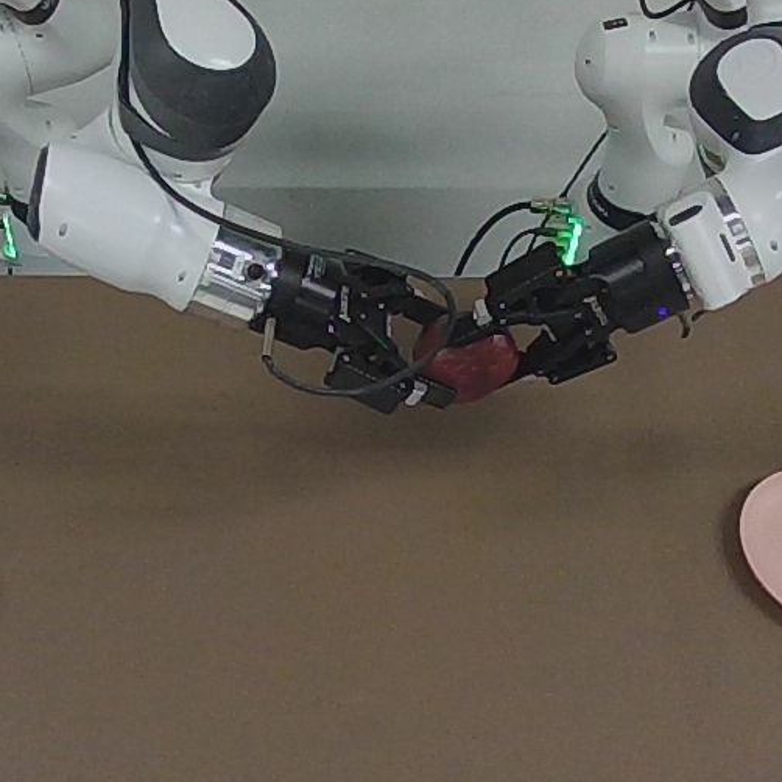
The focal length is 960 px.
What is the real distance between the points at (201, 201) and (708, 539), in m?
0.648
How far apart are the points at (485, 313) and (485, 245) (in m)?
0.757
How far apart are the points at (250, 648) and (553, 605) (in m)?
0.309
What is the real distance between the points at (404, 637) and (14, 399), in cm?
53.2
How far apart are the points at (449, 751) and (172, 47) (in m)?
0.634
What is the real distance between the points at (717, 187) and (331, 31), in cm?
115.4
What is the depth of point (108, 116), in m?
0.703
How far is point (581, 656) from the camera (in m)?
0.933
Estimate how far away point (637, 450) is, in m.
1.079
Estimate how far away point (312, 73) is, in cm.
172.7
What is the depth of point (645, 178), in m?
1.242
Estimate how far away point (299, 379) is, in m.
1.138
